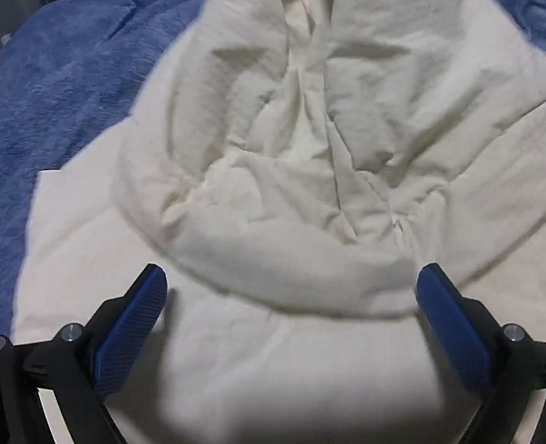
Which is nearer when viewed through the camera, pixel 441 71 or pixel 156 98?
pixel 441 71

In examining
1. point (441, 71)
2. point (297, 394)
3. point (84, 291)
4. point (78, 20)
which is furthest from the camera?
point (78, 20)

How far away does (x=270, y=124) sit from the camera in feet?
0.452

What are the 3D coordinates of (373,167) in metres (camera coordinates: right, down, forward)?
(0.041, -0.022, 0.120)

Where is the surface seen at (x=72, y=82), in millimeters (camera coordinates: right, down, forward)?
(-237, -151, 276)

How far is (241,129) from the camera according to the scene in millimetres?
144

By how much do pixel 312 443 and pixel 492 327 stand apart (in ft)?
0.228

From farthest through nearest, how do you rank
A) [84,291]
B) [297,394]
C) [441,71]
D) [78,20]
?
[78,20] → [84,291] → [441,71] → [297,394]

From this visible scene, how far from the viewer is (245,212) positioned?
12.0cm

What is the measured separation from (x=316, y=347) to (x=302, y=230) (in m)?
0.045

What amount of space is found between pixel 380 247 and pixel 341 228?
0.017m

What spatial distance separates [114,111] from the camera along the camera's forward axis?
10.04 inches

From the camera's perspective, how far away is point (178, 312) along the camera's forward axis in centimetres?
12.1

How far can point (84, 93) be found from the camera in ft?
0.877

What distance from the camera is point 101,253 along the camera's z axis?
0.525ft

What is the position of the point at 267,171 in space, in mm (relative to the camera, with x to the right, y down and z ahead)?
(-2, -20, 123)

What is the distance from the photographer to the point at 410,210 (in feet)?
0.383

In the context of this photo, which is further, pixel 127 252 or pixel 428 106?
pixel 127 252

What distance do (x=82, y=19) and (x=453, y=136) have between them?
2.151ft

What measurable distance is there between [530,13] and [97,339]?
2.332ft

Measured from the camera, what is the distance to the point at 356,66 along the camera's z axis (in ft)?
0.405

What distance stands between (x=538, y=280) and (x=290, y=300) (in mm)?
107

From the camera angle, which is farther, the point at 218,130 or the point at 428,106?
the point at 218,130
